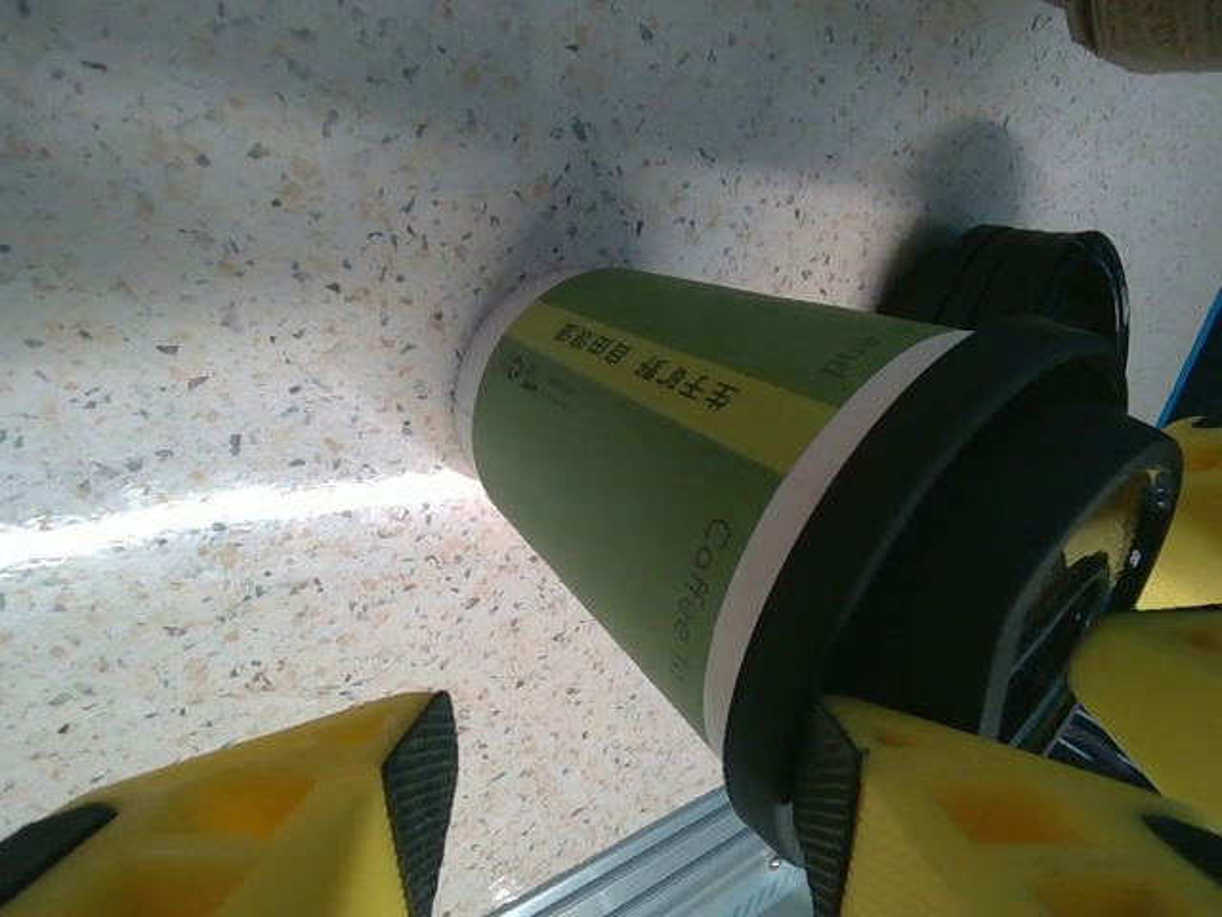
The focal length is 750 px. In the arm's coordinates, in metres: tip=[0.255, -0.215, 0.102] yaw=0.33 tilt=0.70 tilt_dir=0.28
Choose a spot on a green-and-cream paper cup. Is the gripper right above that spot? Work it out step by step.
Green-and-cream paper cup: at (650, 440)
Where the gripper would land: (339, 454)
Gap right in the picture ~ 0.025 m
Gap up in the picture ~ 0.023 m
Picture right, in the arm's axes = (cos(yaw), sin(yaw)) = (cos(0.33), sin(0.33)) = (0.946, 0.324)
Picture up, in the arm's axes = (-sin(yaw), cos(yaw)) = (-0.324, 0.946)
Move = gap right * picture right + gap up * picture up = 0.025 * (0.946, 0.324) + 0.023 * (-0.324, 0.946) = (0.016, 0.030) m
Goal = tip + move = (0.255, -0.215) + (0.016, 0.030) = (0.271, -0.185) m
Length of the move = sqrt(0.016**2 + 0.030**2) = 0.034 m
Lined up (within 0.02 m)? 0.034 >= 0.02, so no
